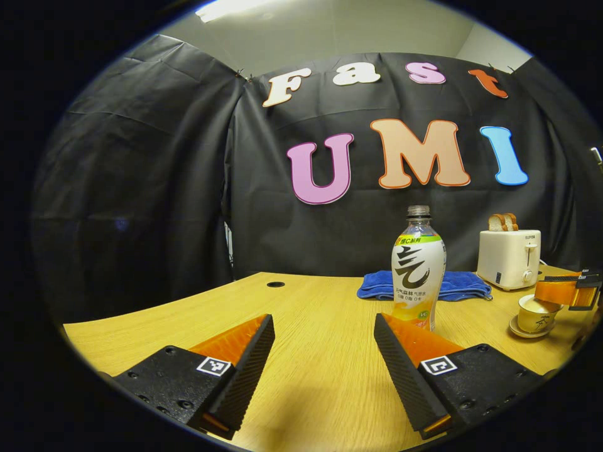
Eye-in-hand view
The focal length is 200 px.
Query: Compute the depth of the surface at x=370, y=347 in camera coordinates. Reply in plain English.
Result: In this image, the depth of the surface at x=370, y=347 is roughly 230 mm.
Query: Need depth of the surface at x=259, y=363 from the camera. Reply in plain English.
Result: The surface at x=259, y=363 lies at roughly 95 mm from the camera.
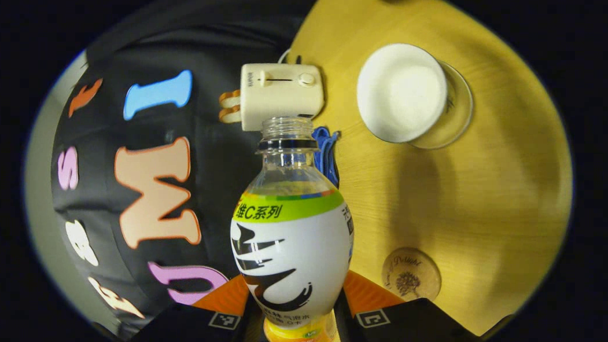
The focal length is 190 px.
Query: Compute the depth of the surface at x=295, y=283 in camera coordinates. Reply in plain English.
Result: In this image, the depth of the surface at x=295, y=283 is roughly 64 mm.
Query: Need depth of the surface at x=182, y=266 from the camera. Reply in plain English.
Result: The surface at x=182, y=266 lies at roughly 476 mm from the camera.
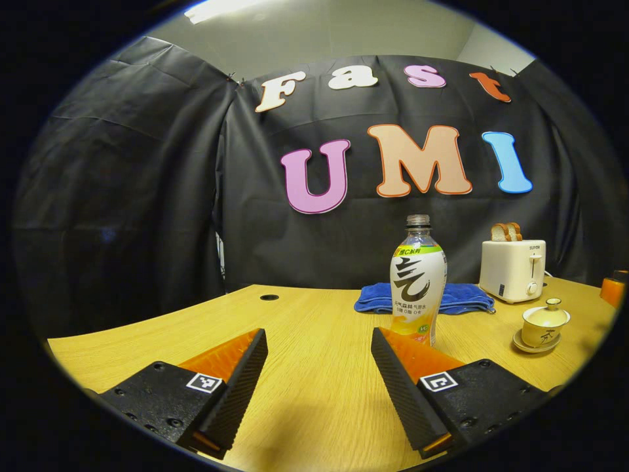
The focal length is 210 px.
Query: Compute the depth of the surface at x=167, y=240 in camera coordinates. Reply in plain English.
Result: In this image, the depth of the surface at x=167, y=240 is roughly 637 mm.
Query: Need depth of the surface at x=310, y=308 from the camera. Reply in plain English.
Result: The surface at x=310, y=308 lies at roughly 505 mm from the camera.
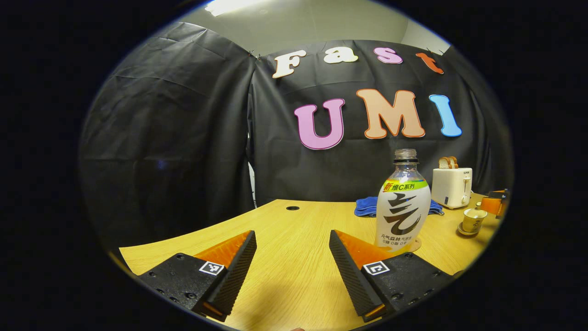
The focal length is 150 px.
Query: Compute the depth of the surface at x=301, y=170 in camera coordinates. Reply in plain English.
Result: In this image, the depth of the surface at x=301, y=170 is roughly 846 mm.
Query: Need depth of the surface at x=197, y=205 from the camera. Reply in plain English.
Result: The surface at x=197, y=205 lies at roughly 570 mm from the camera.
